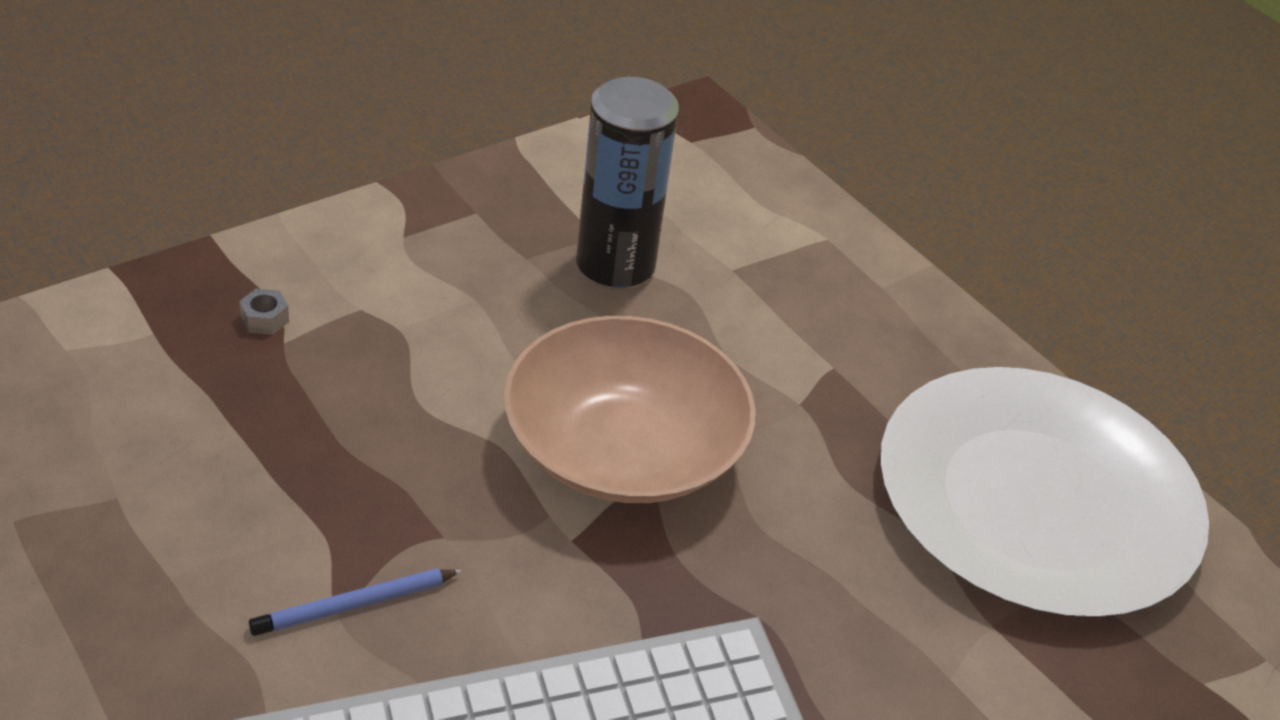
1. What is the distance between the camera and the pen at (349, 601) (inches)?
31.0 inches
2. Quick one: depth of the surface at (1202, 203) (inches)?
105.3 inches
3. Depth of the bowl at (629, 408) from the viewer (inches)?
36.0 inches
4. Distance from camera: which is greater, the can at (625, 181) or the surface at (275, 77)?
the surface at (275, 77)
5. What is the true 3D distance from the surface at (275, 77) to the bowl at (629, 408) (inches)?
75.8 inches
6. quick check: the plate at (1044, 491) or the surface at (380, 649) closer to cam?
the surface at (380, 649)
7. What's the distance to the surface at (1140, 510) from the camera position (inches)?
35.2 inches
